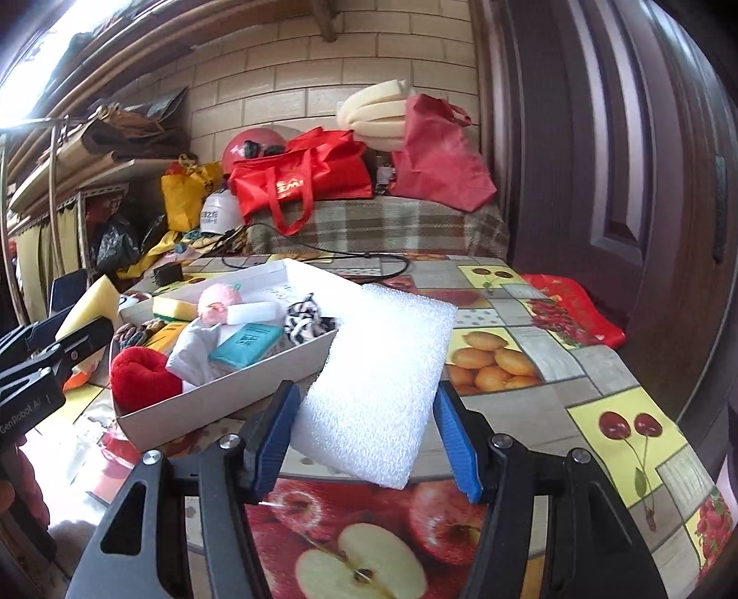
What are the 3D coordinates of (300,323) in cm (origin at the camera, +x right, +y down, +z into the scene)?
(-6.1, 1.1, 26.6)

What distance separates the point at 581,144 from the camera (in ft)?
1.67

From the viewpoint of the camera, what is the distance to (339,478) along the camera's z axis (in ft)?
0.53

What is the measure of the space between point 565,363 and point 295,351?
28.0cm

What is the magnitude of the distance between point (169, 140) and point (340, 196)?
80.9cm

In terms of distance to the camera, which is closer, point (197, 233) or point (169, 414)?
point (169, 414)

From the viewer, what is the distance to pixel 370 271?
0.55 meters

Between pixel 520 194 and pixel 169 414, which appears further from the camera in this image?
pixel 520 194

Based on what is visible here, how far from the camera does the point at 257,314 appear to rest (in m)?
0.27

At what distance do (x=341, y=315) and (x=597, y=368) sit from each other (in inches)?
12.72

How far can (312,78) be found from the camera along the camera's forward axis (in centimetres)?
81.1

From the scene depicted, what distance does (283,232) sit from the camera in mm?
731

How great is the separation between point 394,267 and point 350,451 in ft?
1.63

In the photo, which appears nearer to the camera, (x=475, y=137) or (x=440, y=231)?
(x=440, y=231)

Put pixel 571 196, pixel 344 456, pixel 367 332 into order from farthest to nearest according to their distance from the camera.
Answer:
pixel 571 196
pixel 367 332
pixel 344 456

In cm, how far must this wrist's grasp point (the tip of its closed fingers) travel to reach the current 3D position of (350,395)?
2.2

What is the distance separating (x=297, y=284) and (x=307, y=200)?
314 mm

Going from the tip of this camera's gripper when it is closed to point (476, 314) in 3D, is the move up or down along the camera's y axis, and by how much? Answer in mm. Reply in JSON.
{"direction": "up", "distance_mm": 34}

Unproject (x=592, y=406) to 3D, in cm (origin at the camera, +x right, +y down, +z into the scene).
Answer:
(21.2, 8.9, 19.2)

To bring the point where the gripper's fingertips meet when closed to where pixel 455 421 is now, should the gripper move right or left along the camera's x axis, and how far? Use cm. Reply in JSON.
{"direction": "right", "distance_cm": 2.9}

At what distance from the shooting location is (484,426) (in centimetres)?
8.2

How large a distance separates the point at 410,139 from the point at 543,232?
1.461ft

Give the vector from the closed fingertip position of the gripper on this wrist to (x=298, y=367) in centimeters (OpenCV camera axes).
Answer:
(-6.0, 1.2, 11.3)

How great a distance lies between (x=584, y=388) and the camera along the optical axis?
0.708 ft

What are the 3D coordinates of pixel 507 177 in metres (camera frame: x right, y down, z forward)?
(0.419, -0.398, 0.699)

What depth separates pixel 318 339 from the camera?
24.7 centimetres

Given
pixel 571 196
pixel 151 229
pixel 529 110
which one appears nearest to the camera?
pixel 529 110
